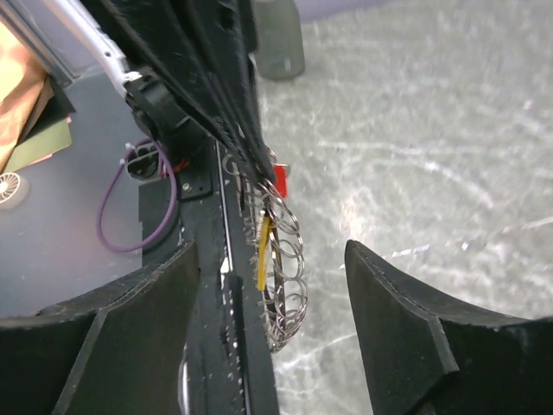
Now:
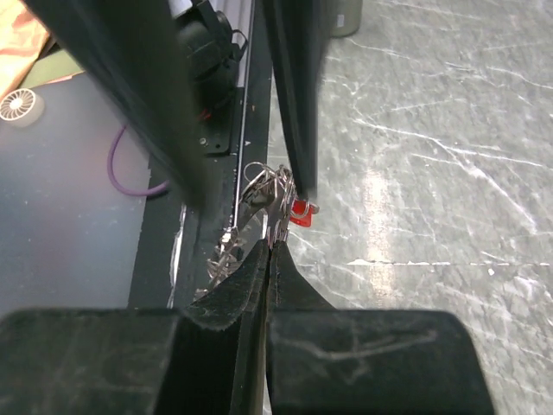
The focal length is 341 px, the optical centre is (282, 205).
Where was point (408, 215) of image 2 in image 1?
[382, 214]
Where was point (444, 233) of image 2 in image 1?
[417, 222]
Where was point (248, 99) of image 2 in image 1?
[220, 145]
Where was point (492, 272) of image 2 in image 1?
[465, 247]
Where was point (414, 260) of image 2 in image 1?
[397, 250]
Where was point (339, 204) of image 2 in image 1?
[320, 217]
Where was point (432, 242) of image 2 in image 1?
[409, 232]
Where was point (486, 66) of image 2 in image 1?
[416, 80]
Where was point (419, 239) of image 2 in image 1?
[397, 231]
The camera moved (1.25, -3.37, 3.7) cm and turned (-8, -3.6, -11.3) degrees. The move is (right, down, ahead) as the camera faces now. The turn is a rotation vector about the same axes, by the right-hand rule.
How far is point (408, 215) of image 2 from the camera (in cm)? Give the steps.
Same point in image 1: (382, 214)
Lens distortion: small
Corrected for the turn = (382, 214) rotated by (8, 3.6, 11.3) degrees = (407, 188)
Disparity in y = 188 - 215 = -27 px
Pixels from centre = 188 - 205 = -17 px
Depth = (focal length * move down - pixels from centre * move ahead) / disparity = (341 * (-3.37) - (-17) * 3.7) / (-27) = (-1149.17 - (-62.9)) / (-27) = -1086.27 / (-27) = 40.2 cm
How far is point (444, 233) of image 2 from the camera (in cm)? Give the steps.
Same point in image 1: (417, 222)
Lens distortion: small
Corrected for the turn = (417, 222) rotated by (8, 3.6, 11.3) degrees = (441, 203)
Disparity in y = 203 - 233 = -30 px
Pixels from centre = 203 - 205 = -2 px
Depth = (focal length * move down - pixels from centre * move ahead) / disparity = (341 * (-3.37) - (-2) * 3.7) / (-30) = (-1149.17 - (-7.4)) / (-30) = -1141.77 / (-30) = 38.1 cm
